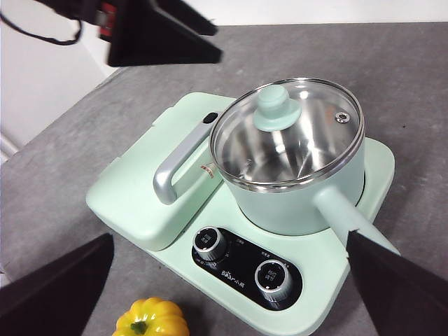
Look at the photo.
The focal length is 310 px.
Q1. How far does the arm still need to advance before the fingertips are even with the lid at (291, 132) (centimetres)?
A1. Around 18.8 centimetres

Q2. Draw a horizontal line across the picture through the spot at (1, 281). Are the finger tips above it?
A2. Yes

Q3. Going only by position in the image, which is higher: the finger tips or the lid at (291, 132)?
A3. The lid at (291, 132)

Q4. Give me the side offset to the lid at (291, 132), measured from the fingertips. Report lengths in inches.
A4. Right 2.3 inches

